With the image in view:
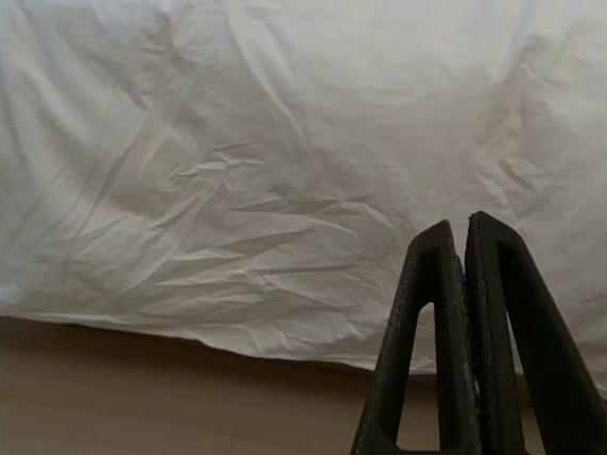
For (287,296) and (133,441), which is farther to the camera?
(133,441)

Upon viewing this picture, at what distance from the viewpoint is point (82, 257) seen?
739 millimetres

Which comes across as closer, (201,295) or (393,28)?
(393,28)

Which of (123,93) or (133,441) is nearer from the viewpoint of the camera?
(123,93)

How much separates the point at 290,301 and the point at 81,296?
0.722 feet

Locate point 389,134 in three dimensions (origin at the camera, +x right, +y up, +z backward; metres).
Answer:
(0.076, 0.079, -0.601)

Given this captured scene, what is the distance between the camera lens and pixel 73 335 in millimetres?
1089

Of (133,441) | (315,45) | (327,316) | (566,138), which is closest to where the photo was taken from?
(566,138)

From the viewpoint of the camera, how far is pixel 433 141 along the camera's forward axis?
59.5cm

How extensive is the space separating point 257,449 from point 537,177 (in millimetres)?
544

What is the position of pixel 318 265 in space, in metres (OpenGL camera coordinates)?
(0.017, -0.038, -0.689)

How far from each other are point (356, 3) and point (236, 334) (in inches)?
14.39

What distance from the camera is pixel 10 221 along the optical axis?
0.75 metres

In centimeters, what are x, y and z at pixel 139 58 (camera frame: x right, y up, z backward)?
(-14.5, 15.1, -66.9)

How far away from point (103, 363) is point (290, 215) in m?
0.51

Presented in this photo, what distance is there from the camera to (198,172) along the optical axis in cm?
68.8

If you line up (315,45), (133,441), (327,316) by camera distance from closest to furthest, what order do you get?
1. (315,45)
2. (327,316)
3. (133,441)

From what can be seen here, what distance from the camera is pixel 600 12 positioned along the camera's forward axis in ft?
1.89

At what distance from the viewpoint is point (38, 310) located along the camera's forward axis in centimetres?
78.5

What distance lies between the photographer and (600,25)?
0.57 m

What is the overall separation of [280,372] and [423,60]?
0.56 metres

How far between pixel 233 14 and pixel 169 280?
273mm

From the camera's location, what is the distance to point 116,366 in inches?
41.02
